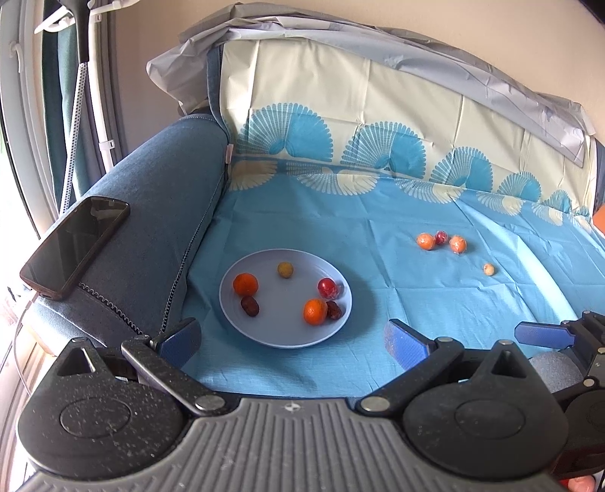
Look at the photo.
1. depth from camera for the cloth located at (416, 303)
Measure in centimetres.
About 45 centimetres from the camera.
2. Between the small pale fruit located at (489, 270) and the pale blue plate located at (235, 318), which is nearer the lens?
The pale blue plate.
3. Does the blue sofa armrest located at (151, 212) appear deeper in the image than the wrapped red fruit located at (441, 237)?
nope
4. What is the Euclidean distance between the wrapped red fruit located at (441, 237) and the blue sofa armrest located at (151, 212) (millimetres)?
About 573 millimetres, straight-line.
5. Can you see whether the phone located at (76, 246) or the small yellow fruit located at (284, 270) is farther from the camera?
the small yellow fruit
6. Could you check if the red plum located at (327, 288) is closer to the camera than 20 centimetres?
nope
